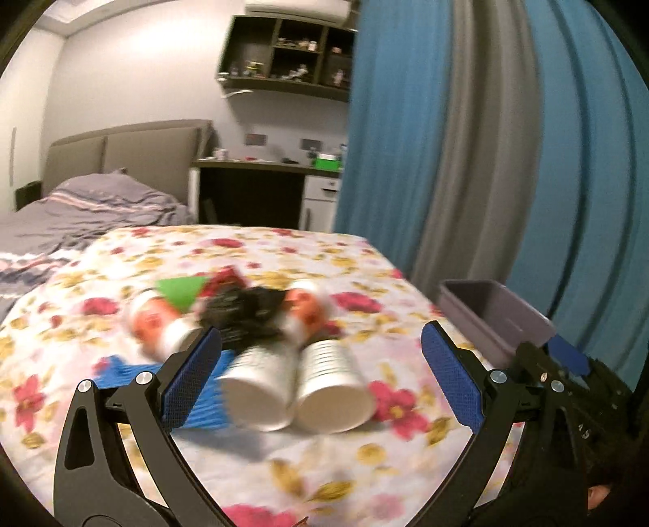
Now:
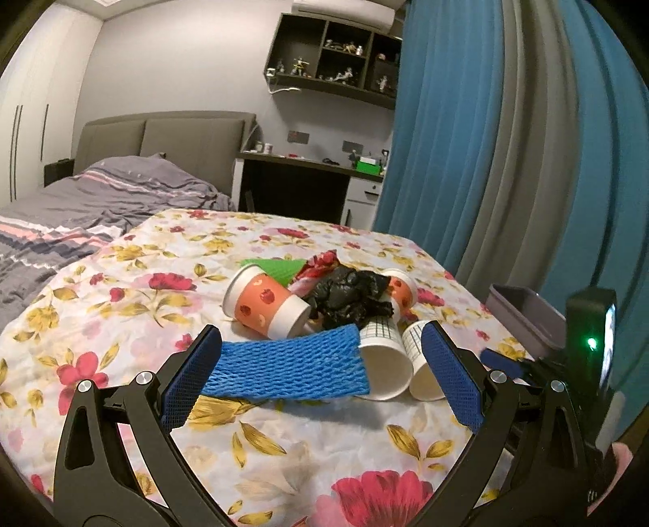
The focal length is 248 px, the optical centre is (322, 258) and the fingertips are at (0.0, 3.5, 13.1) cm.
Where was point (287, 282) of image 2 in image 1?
[190, 302]
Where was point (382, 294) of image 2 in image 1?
[276, 312]
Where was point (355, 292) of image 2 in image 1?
[231, 315]
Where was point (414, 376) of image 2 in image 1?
[301, 405]
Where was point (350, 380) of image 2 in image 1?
[206, 413]
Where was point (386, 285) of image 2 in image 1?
[280, 302]
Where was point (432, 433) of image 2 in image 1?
[325, 471]
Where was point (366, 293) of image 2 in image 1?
[248, 314]
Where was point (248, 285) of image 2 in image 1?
[137, 311]
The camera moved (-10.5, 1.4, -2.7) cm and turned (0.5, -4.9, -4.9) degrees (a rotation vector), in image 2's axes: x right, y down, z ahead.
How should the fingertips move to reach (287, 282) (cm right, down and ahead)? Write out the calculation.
Same point in image 1: (190, 302)
Lens distortion: too large to triangulate
Depth: about 35.4 cm
Right of the camera = (x - centre x) * depth / focal length = (287 - 322) * 35.4 / 248 = -5.0 cm
Down from the camera = (y - centre y) * depth / focal length = (282 - 258) * 35.4 / 248 = 3.4 cm
From the fingertips = (right, down, depth) - fingertips = (-5.0, 3.4, 35.4) - (0.0, 3.5, 13.1) = (-5.0, -0.1, 22.3) cm
If I closed now, would that point be between the fingertips? no
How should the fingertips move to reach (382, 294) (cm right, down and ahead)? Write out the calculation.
Same point in image 1: (276, 312)
Lens distortion: small
Corrected for the turn = (276, 312) rotated by (-0.5, 4.9, 4.9) degrees = (293, 310)
Shift in x = 293 - 382 = -89 px
Pixels from centre = 293 - 322 = -29 px
Depth = (focal length * move right - pixels from centre * move ahead) / shift = (248 * (-10.5) - (-29) * (-2.7)) / (-89) = (-2604 - 78.3) / (-89) = -2682.3 / (-89) = 30.1 cm
Right of the camera: about 7.6 cm
Down from the camera: about 4.4 cm
From the fingertips = (right, down, depth) - fingertips = (7.6, 4.4, 30.1) - (0.0, 3.5, 13.1) = (7.6, 0.9, 17.0) cm
If I closed now, would that point be between the fingertips? no
